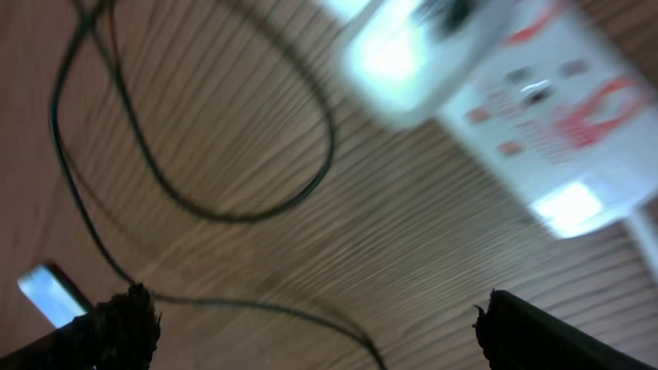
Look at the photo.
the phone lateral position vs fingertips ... 301 mm left
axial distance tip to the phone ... 204 mm
